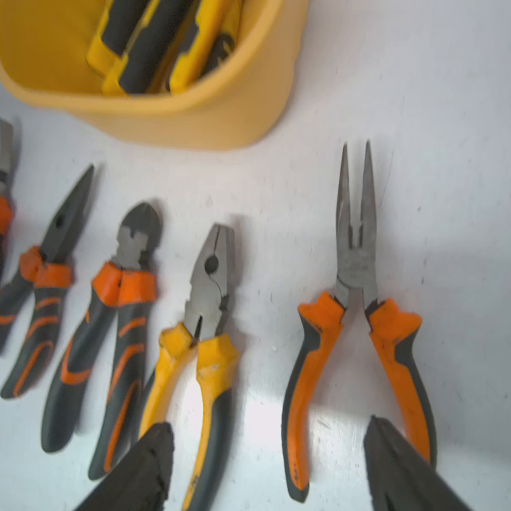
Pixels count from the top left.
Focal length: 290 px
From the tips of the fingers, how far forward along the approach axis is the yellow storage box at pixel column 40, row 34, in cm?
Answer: 14.7
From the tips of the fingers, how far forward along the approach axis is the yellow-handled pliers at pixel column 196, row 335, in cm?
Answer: 6.8
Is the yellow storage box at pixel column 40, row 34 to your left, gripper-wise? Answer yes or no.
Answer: Yes.
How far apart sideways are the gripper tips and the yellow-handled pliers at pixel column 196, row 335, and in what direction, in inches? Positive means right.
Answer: -1.2
